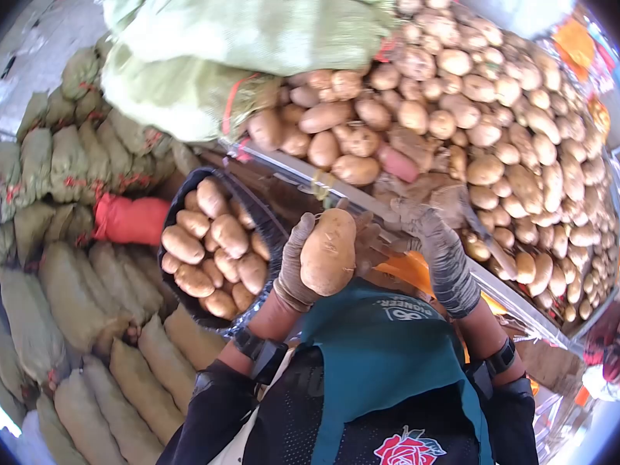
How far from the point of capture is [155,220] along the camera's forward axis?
1.125 meters

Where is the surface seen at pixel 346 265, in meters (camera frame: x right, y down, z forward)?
(0.045, 0.040, 0.287)

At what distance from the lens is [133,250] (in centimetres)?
144.8

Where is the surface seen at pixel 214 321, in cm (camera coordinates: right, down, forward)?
(-28.6, 26.8, 64.2)

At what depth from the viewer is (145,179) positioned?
4.291 feet

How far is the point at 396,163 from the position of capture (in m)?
0.413

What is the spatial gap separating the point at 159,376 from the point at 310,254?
3.730 feet

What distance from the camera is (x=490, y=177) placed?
367 mm

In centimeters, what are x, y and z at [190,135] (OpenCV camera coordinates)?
(-25.7, -21.1, 43.7)

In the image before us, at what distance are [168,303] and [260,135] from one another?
129.3 cm

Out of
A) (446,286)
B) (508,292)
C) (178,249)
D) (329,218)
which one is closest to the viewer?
(446,286)

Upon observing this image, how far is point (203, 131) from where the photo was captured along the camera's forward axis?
422 millimetres

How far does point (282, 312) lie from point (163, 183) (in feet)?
4.971

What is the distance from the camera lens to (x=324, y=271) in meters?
0.280

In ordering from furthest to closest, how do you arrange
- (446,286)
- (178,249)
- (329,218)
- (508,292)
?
(178,249)
(508,292)
(329,218)
(446,286)

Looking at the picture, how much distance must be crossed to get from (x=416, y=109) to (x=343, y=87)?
15.7 centimetres

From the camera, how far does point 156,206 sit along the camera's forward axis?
1.182m

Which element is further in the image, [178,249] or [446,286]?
[178,249]

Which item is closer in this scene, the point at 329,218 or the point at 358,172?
the point at 329,218

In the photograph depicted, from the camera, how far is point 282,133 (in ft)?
1.482

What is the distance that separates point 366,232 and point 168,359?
1.177 metres

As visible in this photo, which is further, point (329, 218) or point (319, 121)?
point (319, 121)

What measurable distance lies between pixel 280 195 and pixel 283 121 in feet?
2.054
